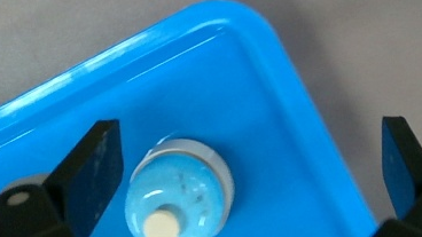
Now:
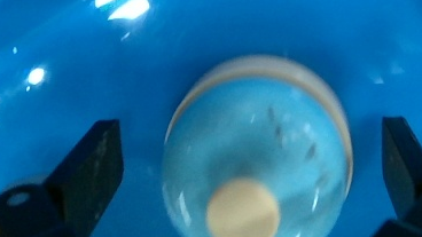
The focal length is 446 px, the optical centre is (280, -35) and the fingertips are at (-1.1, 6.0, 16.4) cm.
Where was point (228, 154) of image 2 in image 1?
[158, 196]
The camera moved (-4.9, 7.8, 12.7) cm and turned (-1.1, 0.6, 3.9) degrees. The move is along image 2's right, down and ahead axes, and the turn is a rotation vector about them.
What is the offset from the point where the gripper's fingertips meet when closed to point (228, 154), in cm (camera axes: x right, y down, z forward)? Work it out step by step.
In image 1: (158, 196)
Lens distortion: small
Without the rotation = (158, 196) rotated by (1.1, -0.6, -3.9) degrees = (170, 194)
Shift in x = 170 - 228 = -58 px
Pixels from centre = 170 - 280 = -110 px
Depth = (focal length × move right - pixels from centre × move ahead) / shift = (446 × (-4.9) - (-110) × 12.7) / (-58) = (-2185.4 - (-1397)) / (-58) = -788.4 / (-58) = 13.6 cm
Right of the camera = (x - centre x) × depth / focal length = (228 - 280) × 13.6 / 446 = -1.6 cm
Down from the camera = (y - centre y) × depth / focal length = (154 - (-35)) × 13.6 / 446 = 5.8 cm
From the fingertips = (right, down, depth) - fingertips = (-1.6, 5.8, 13.6) - (-1.1, 6.0, 16.4) = (-0.5, -0.2, -2.8) cm
Between the fingers? maybe
